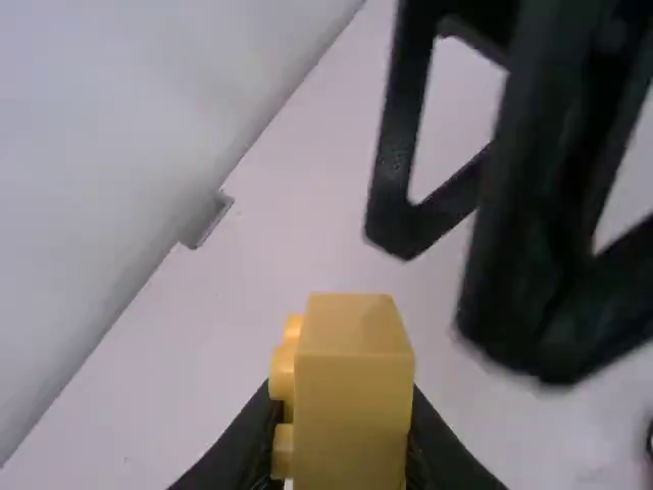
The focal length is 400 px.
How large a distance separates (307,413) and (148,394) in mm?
325

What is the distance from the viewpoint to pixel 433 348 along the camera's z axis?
272 mm

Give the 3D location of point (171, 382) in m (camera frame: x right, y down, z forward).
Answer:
(-0.138, 0.112, 0.333)

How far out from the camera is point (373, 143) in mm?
373

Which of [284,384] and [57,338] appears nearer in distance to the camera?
[284,384]

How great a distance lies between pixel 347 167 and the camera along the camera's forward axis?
1.223 ft

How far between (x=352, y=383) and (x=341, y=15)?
0.525 metres

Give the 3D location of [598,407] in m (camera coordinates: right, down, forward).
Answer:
(0.150, 0.091, 0.225)

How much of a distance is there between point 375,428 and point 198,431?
0.286 metres

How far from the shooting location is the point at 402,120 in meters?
0.097

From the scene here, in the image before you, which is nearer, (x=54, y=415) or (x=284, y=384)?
(x=284, y=384)

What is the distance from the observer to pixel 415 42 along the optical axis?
0.093 metres

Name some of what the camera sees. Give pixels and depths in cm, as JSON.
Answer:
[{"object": "yellow block", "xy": [352, 409], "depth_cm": 6.5}]

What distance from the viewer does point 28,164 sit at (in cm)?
30.4

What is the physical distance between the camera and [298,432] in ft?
0.220

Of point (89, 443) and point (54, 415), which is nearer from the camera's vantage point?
point (89, 443)

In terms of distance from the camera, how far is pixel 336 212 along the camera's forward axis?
0.353 metres

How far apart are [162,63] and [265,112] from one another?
13.2cm
